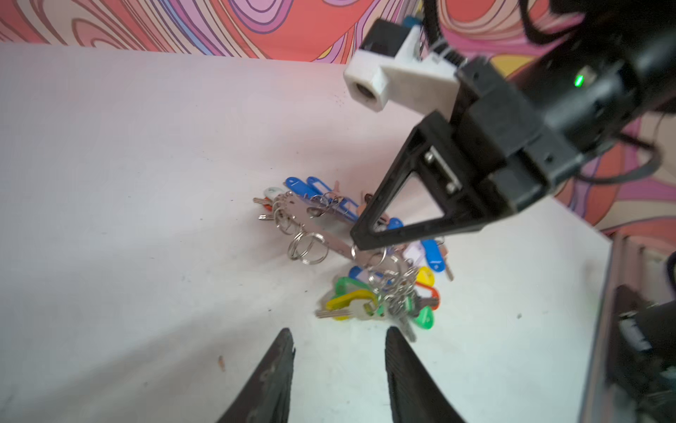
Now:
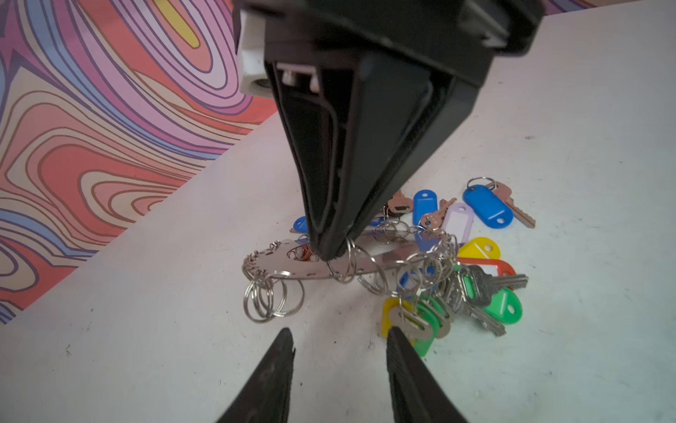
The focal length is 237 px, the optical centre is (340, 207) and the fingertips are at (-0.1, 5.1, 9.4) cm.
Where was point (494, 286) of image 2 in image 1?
[422, 304]
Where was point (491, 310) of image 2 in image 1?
[417, 319]
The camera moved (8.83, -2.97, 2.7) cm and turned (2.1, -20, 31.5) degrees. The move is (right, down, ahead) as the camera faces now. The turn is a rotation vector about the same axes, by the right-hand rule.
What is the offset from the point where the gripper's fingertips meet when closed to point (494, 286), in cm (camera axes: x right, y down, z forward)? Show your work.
In image 1: (422, 304)
Lens distortion: small
Corrected for the turn = (422, 304) rotated by (-2.1, 20, -31.5) degrees = (588, 241)
Disparity in x = 588 - 494 = 94 px
Pixels from centre = 588 - 340 = 248 px
Depth = (focal length · move right - pixels from centre · move ahead) / disparity = (237 · 8.83 - 248 · 2.7) / 94 = (2092.71 - 669.6) / 94 = 1423.11 / 94 = 15.1 cm
Right of the camera ≈ 9.8 cm
Down from the camera ≈ 4.7 cm
From the fingertips = (right, down, depth) - fingertips = (9.8, 4.7, 15.1) - (-0.1, 5.1, 9.4) = (9.9, -0.4, 5.7) cm
Between the fingers? no
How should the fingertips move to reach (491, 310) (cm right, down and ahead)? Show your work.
In image 1: (417, 319)
Lens distortion: small
Corrected for the turn = (417, 319) rotated by (-2.1, 20, -31.5) degrees = (593, 261)
Disparity in x = 593 - 491 = 102 px
Pixels from centre = 593 - 340 = 253 px
Depth = (focal length · move right - pixels from centre · move ahead) / disparity = (237 · 8.83 - 253 · 2.7) / 102 = (2092.71 - 683.1) / 102 = 1409.61 / 102 = 13.8 cm
Right of the camera ≈ 8.8 cm
Down from the camera ≈ 5.6 cm
From the fingertips = (right, down, depth) - fingertips = (8.8, 5.6, 13.8) - (-0.1, 5.1, 9.4) = (8.9, 0.5, 4.4) cm
Between the fingers? no
